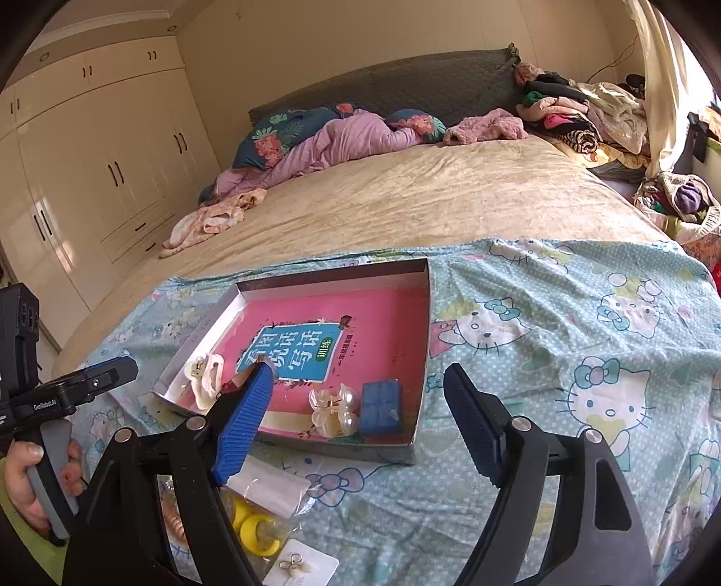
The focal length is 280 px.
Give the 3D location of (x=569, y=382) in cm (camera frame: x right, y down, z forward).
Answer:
(17.0, 7.0, 16.7)

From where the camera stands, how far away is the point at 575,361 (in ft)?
0.575

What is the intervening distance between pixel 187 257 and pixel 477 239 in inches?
34.06

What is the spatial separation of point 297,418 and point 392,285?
198mm

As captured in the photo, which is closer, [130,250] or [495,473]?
[495,473]

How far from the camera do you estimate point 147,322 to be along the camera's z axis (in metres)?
0.488

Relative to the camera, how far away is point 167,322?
0.457 meters

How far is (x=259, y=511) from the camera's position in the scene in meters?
0.154

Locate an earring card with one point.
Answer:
(300,566)

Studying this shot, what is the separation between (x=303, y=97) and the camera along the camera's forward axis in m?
1.732

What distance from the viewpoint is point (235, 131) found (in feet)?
7.248

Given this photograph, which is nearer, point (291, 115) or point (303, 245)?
point (303, 245)

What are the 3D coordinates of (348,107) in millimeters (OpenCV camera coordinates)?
(-67, -1239, 1515)

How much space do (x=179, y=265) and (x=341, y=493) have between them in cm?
86.0

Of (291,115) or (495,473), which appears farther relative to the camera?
(291,115)

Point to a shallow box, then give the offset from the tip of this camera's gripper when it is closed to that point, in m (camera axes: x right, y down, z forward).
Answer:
(419, 316), offset (0.066, -0.015, 0.168)

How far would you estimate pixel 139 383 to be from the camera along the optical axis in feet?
1.083

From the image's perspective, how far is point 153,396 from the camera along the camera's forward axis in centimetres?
29.9

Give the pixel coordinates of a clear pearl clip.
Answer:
(334, 413)

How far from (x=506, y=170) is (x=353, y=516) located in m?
0.863

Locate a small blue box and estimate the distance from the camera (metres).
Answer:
(381, 406), 0.193 metres
